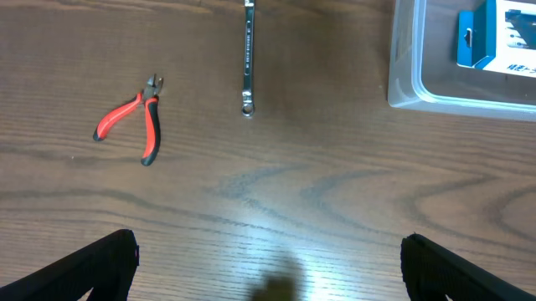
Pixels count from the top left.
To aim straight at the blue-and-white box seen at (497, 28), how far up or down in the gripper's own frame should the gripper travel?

0.064 m up

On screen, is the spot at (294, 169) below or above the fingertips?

Above

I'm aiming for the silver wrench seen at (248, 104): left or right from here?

Left

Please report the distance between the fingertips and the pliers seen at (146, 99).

0.299 m

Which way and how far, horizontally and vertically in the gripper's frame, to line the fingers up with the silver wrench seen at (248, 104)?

0.026 m left, then 0.022 m down

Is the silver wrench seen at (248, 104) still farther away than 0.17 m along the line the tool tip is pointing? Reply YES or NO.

YES

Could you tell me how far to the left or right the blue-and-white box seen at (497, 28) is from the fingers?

0.230 m right

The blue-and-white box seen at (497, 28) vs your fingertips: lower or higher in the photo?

Higher

